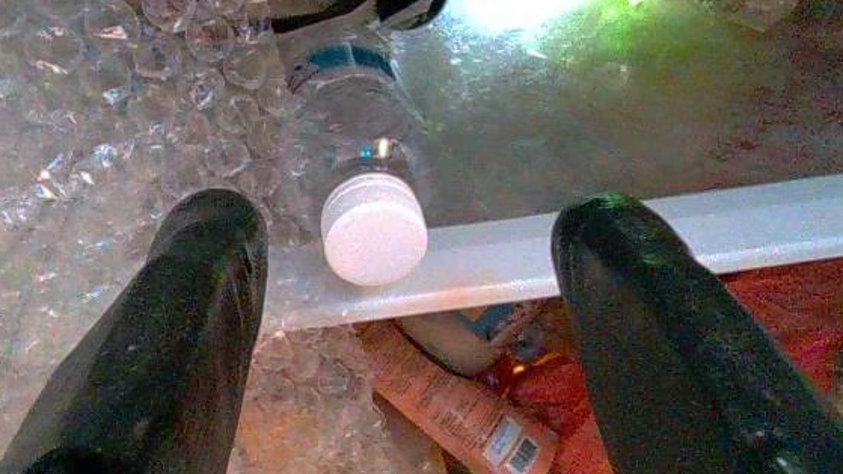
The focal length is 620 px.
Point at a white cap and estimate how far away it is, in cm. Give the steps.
Pixel: (371, 222)
Edges: (373, 172), (373, 284)
Span in pixels = 284 - 172 = 112 px
Physical span ≈ 3.1 cm
Depth = focal length · physical span / span in pixels = 620 · 3.1 / 112 = 17.2 cm
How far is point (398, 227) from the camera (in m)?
0.170
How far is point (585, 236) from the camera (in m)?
0.093
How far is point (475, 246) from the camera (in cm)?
21.0
